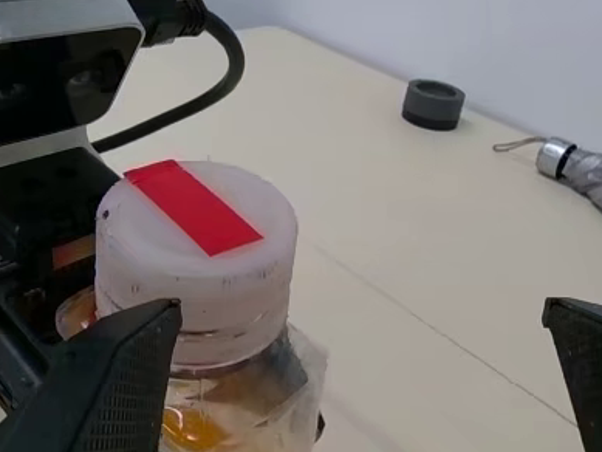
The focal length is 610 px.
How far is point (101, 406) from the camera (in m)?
0.07
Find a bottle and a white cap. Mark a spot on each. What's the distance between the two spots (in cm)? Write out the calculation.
Bottle: at (242, 403), depth ≈ 13.3 cm
White cap: at (232, 291), depth ≈ 12.0 cm
Difference in the image plane ≈ 2.5 cm
Depth difference = 13.3 − 12.0 = 1.3 cm
Straight-line distance = √(difference in the image plane² + depth difference²) = √(2.5² + 1.3²) = 2.8 cm
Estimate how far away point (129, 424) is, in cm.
7.8
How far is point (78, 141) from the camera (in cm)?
17.6
